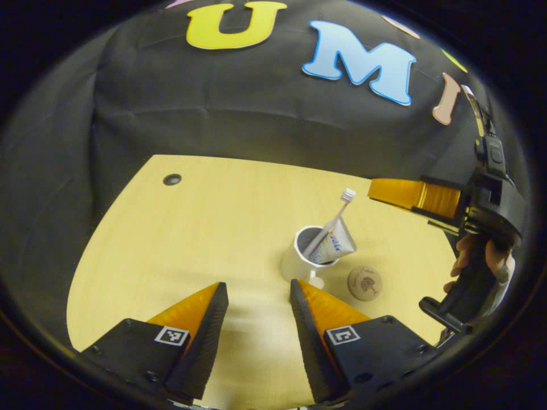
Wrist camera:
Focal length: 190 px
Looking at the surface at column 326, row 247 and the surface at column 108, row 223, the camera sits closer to the surface at column 326, row 247.
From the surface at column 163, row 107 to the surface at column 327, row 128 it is 607 millimetres.
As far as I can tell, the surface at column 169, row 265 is 276 millimetres from the camera.
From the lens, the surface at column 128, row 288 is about 212 millimetres away.
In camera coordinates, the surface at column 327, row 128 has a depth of 558 millimetres.
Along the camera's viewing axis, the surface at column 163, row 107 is 491 millimetres out.
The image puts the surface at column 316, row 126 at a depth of 557 millimetres.
